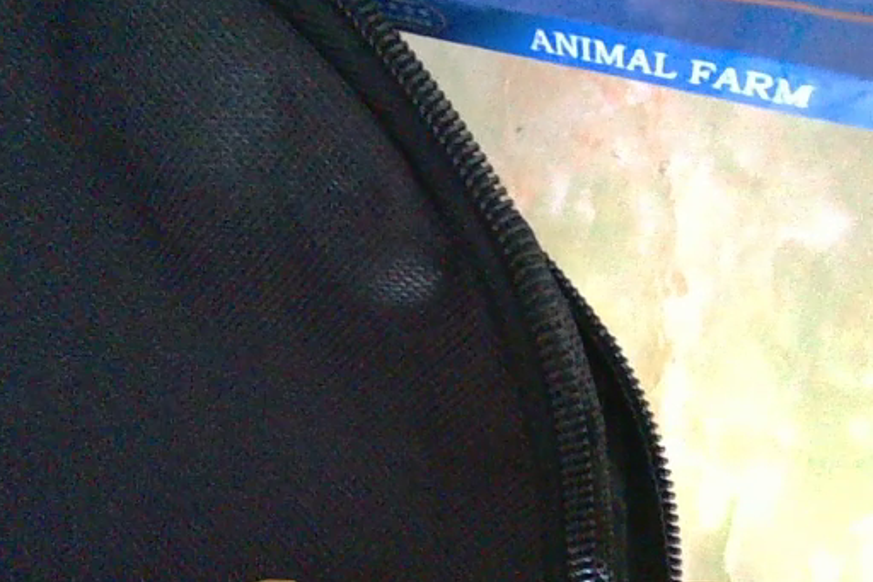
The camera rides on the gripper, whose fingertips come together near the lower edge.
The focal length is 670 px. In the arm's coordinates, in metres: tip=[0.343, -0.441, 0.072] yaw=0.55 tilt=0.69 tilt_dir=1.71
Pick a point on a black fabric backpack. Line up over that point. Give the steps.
Black fabric backpack: pixel (159, 296)
Where the gripper would land: (412, 527)
Gap right in the picture ≈ -0.051 m
Gap up in the picture ≈ 0.044 m
Picture right, in the arm's axes = (cos(yaw), sin(yaw)) = (cos(0.55), sin(0.55)) = (0.853, 0.523)
Picture up, in the arm's axes = (-sin(yaw), cos(yaw)) = (-0.523, 0.853)
Move = gap right * picture right + gap up * picture up = -0.051 * (0.853, 0.523) + 0.044 * (-0.523, 0.853) = (-0.067, 0.011) m
Goal = tip + move = (0.343, -0.441) + (-0.067, 0.011) = (0.276, -0.430) m
Length of the move = sqrt((-0.067)^2 + 0.011^2) = 0.068 m
Already lined up (within 0.02 m)? 0.068 >= 0.02, so no
